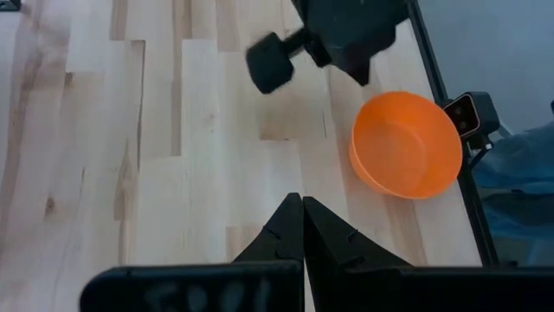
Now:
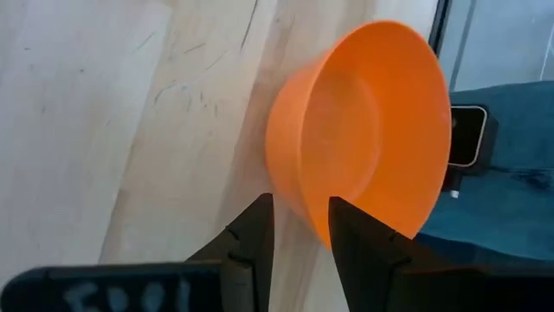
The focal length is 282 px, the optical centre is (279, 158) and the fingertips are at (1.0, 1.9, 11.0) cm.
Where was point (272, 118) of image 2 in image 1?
[351, 155]
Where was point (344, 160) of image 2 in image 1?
[401, 160]
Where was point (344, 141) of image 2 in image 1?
[396, 150]
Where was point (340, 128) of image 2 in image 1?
[389, 145]
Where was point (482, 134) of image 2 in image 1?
[475, 108]
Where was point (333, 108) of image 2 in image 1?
[380, 138]
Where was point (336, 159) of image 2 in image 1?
[395, 161]
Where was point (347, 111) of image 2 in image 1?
[389, 136]
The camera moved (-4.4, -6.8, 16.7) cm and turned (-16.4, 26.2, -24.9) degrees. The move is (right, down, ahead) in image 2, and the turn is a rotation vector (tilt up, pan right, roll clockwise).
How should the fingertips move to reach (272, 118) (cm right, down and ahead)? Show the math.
In image 1: (351, 155)
Lens distortion: small
Without the rotation = (351, 155) rotated by (16.4, -26.2, 24.9) degrees = (236, 77)
Disparity in y = 77 − 118 = -41 px
Pixels from centre = 77 − 158 = -81 px
Depth = (focal length × move down − pixels from centre × move ahead) ÷ disparity = (282 × (-6.8) − (-81) × 16.7) ÷ (-41) = (-1917.6 − (-1352.7)) ÷ (-41) = -564.9 ÷ (-41) = 13.8 cm
Right of the camera = (x − centre x) × depth ÷ focal length = (272 − 279) × 13.8 ÷ 282 = -0.3 cm
Down from the camera = (y − centre y) × depth ÷ focal length = (118 − 158) × 13.8 ÷ 282 = -2.0 cm
From the fingertips = (right, down, depth) − fingertips = (-0.3, -2.0, 13.8) − (1.0, 1.9, 11.0) = (-1.3, -3.9, 2.8) cm
Between the fingers? no
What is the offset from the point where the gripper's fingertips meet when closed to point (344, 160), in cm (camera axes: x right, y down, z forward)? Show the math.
In image 1: (401, 160)
Lens distortion: small
Without the rotation = (401, 160) rotated by (16.4, -26.2, 24.9) degrees = (275, 103)
Disparity in x = 275 − 344 = -69 px
Pixels from centre = 275 − 279 = -4 px
Depth = (focal length × move right − pixels from centre × move ahead) ÷ disparity = (282 × (-4.4) − (-4) × 16.7) ÷ (-69) = (-1240.8 − (-66.8)) ÷ (-69) = -1174 ÷ (-69) = 17.0 cm
Right of the camera = (x − centre x) × depth ÷ focal length = (344 − 279) × 17.0 ÷ 282 = 3.9 cm
Down from the camera = (y − centre y) × depth ÷ focal length = (160 − 158) × 17.0 ÷ 282 = 0.1 cm
From the fingertips = (right, down, depth) − fingertips = (3.9, 0.1, 17.0) − (1.0, 1.9, 11.0) = (2.9, -1.8, 6.0) cm
Between the fingers? no
